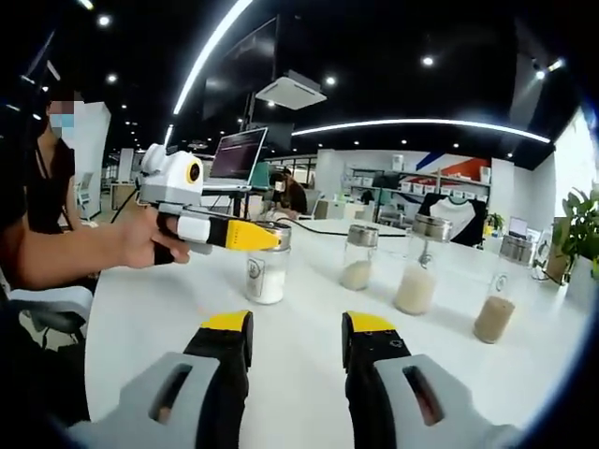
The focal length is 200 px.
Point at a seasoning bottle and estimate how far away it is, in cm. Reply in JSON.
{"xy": [267, 266], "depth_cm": 19.4}
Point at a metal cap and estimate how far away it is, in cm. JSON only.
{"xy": [433, 228], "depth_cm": 18.3}
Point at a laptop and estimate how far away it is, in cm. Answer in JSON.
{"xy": [236, 158], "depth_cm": 77.2}
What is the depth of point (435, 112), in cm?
281.8
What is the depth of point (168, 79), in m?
2.38
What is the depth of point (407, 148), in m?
4.70
